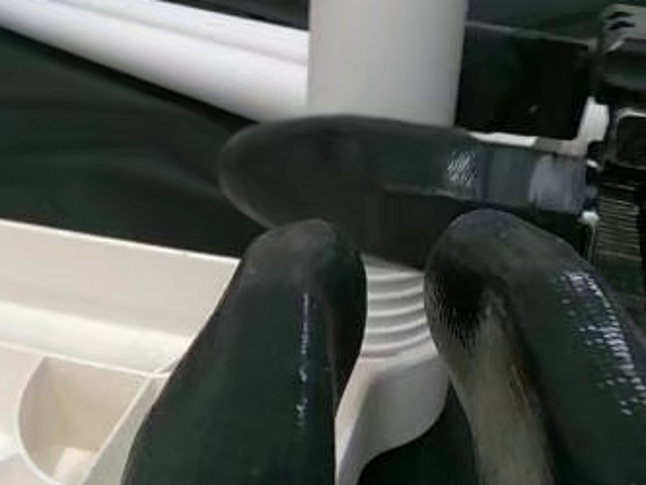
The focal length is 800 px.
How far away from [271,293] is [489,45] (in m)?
0.133

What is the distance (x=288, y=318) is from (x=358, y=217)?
81 mm

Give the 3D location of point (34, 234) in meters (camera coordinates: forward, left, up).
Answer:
(0.231, 0.085, 0.002)

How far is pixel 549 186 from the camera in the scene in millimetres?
148

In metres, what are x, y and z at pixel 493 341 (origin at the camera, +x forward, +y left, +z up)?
(0.077, -0.017, -0.010)

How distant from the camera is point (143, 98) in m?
0.500

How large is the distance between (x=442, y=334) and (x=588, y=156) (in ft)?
0.247

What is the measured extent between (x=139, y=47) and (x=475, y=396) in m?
0.460

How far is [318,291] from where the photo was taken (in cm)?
7.8

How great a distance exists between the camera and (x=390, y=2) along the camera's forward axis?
6.55 inches

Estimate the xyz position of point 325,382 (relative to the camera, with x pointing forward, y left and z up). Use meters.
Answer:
(0.067, 0.000, -0.012)

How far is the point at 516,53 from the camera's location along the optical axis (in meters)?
0.187

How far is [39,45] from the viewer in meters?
0.563

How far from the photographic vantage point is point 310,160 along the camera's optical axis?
15.8cm

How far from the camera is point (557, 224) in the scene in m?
0.147

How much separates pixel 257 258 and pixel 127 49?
1.489 feet

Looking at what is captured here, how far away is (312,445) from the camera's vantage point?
0.062 metres
